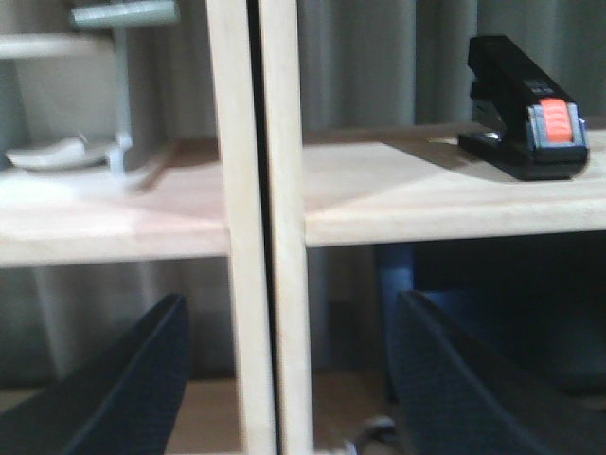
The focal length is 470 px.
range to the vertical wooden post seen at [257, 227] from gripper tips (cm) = 13.5
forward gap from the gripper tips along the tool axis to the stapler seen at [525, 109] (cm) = 21.2
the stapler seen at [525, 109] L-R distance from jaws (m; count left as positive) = -0.161
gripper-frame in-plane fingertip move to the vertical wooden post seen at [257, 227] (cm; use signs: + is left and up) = (1.7, -3.2)
